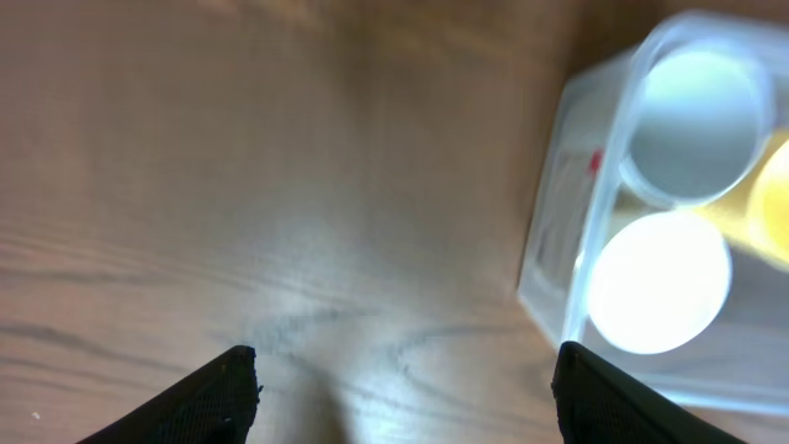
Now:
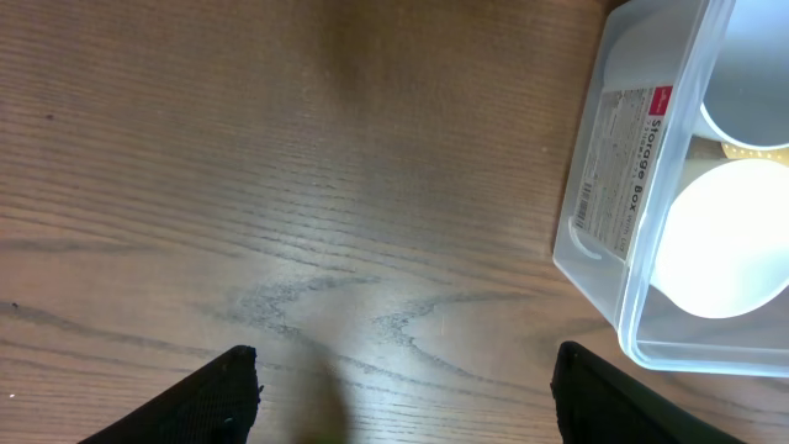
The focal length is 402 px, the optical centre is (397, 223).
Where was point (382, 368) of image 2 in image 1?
[379, 395]
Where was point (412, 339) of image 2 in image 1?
[407, 368]
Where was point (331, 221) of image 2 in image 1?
[335, 259]
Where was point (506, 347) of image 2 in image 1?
[493, 377]
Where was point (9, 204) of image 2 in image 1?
[55, 240]
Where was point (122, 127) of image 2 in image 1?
[157, 175]
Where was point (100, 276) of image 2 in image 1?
[127, 305]
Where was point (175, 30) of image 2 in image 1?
[208, 95]
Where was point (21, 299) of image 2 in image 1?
[56, 324]
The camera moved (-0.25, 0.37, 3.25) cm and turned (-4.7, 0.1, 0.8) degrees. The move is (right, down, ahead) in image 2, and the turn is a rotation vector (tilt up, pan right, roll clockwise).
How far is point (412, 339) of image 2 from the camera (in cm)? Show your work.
Match in image 1: (407, 368)
Lens distortion: small
Corrected for the turn = (407, 368) rotated by (4.7, -0.1, -0.8) degrees = (408, 332)
Disparity in y = 332 − 339 = -7 px, too small to triangulate
Depth ≈ 28.1 cm
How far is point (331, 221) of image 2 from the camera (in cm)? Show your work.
Match in image 1: (335, 259)
Lens distortion: small
Corrected for the turn = (335, 259) rotated by (4.7, -0.1, -0.8) degrees = (335, 227)
Disparity in y = 227 − 221 = 6 px, too small to triangulate
Depth ≈ 25.1 cm
